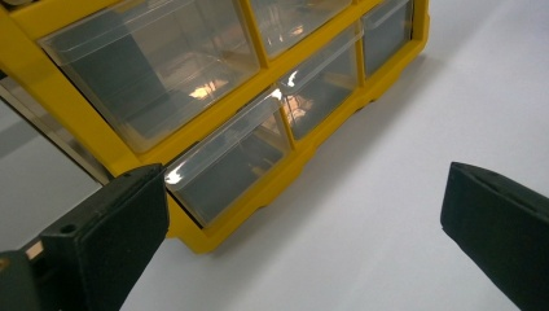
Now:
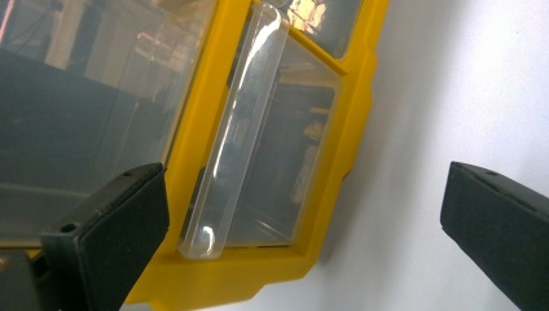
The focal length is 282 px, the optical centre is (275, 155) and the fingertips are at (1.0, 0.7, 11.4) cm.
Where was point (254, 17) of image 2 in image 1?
[270, 89]
